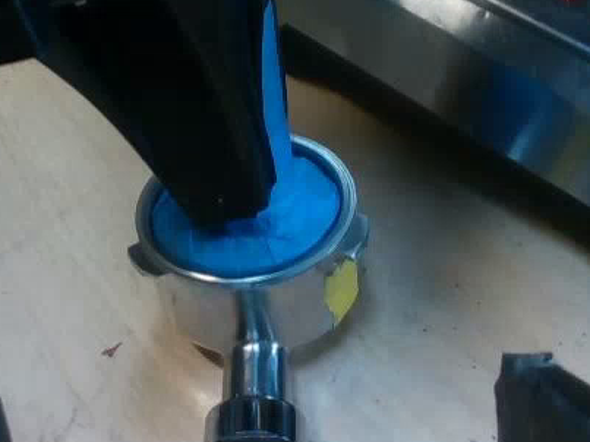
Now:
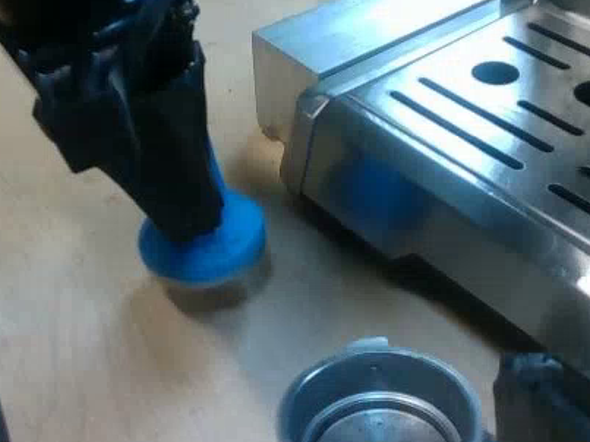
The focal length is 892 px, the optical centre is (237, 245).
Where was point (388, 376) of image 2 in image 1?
hidden
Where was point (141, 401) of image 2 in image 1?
[3, 210]
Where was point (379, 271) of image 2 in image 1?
hidden
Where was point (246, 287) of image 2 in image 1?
hidden
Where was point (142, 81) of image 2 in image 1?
out of view
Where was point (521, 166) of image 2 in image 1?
out of view
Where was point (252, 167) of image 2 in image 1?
out of view
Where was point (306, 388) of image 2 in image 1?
hidden
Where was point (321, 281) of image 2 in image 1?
hidden
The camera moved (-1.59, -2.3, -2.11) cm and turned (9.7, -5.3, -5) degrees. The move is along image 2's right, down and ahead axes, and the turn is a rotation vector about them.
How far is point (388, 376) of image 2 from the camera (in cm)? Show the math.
In image 1: hidden, so can't triangulate
Depth: about 27.8 cm
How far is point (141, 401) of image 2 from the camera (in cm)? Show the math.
In image 1: (3, 210)
Lens distortion: small
Without the rotation = (3, 210) rotated by (-9.7, 5.3, 5) degrees = (86, 344)
Disparity in y = 344 - 401 = -57 px
Pixels from centre = 344 - 245 = 99 px
Depth = (focal length * move down - pixels from centre * move ahead) / disparity = (892 * (-2.3) - 99 * (-2.11)) / (-57) = (-2051.6 - (-208.89)) / (-57) = -1842.71 / (-57) = 32.3 cm
